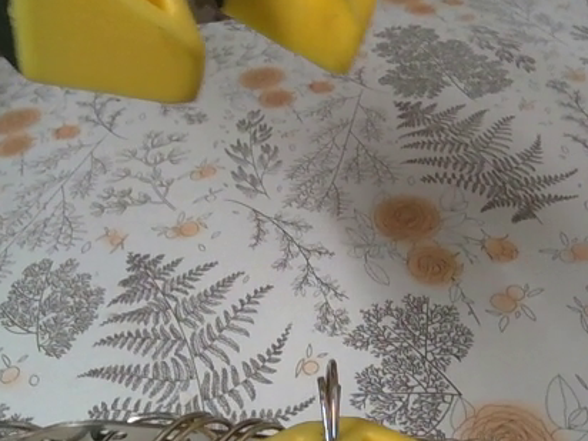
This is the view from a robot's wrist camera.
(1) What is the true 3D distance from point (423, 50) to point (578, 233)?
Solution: It's about 25.3 centimeters.
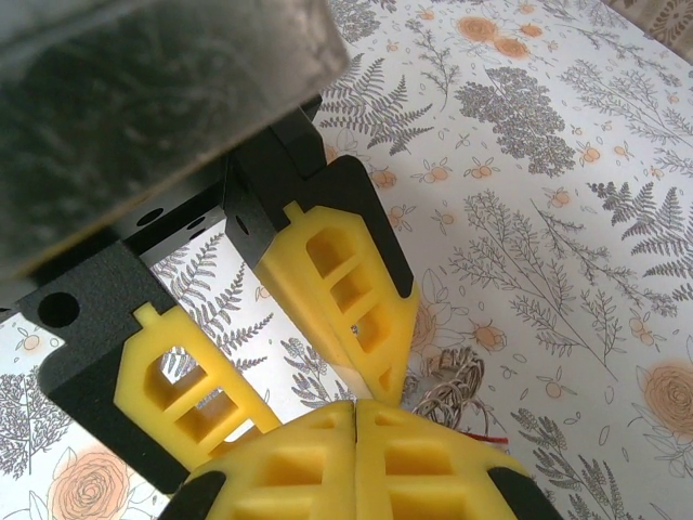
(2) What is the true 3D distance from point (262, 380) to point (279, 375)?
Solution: It's about 1.1 centimeters.
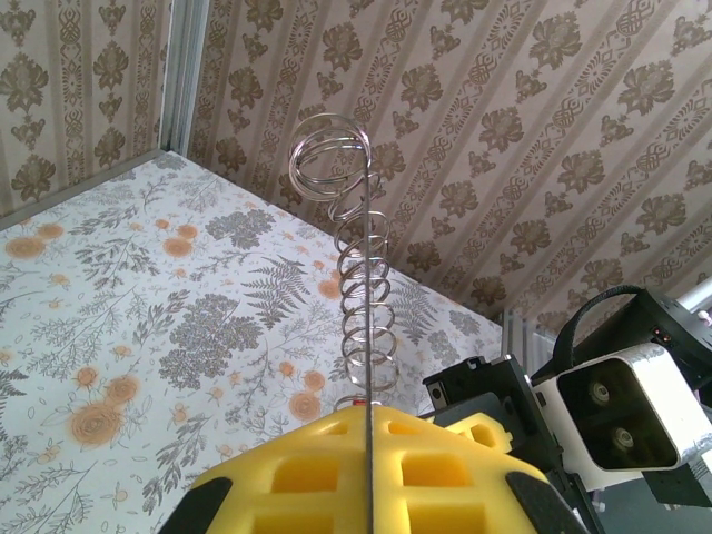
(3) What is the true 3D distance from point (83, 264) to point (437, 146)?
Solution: It's about 54.9 centimeters.
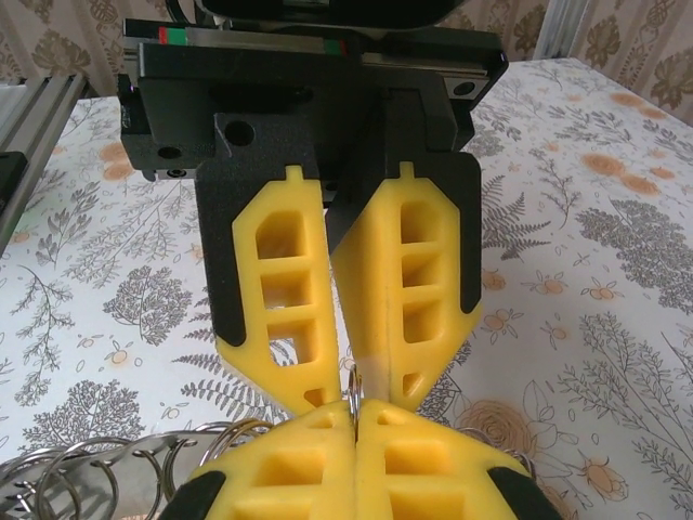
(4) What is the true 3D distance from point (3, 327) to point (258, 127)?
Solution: It's about 28.9 centimeters.
